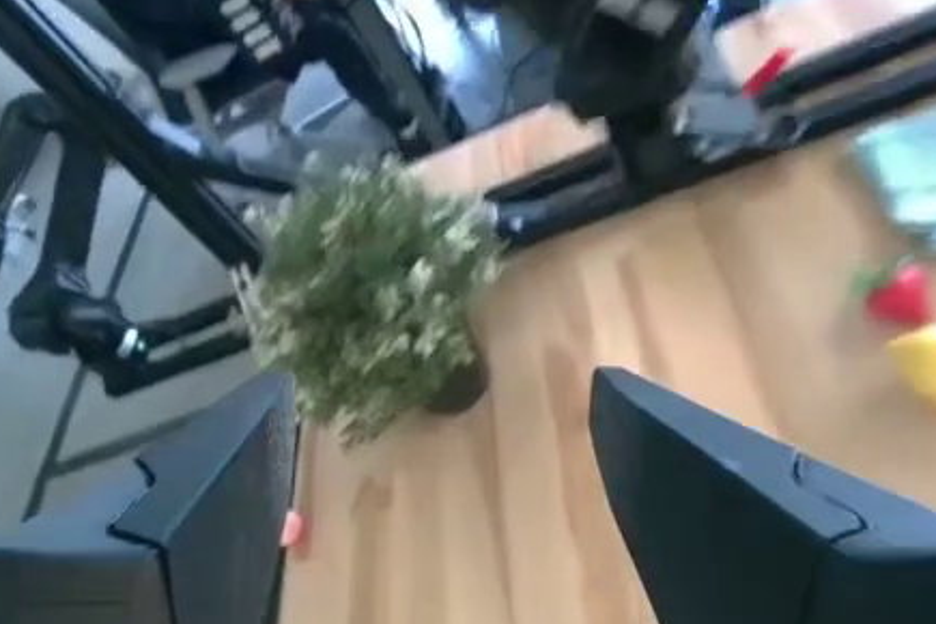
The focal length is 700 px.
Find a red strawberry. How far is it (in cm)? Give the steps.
Location: (894, 287)
Edge pixels: (892, 267), (900, 324)
Size in pixels = √((900 - 892)² + (324 - 267)²) = 58 px
Real size ≈ 3.5 cm
Distance = focal length × real size / size in pixels = 700 × 3.5 / 58 = 42.2 cm
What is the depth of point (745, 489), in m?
0.069
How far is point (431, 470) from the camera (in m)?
0.536
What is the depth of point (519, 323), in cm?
58.3
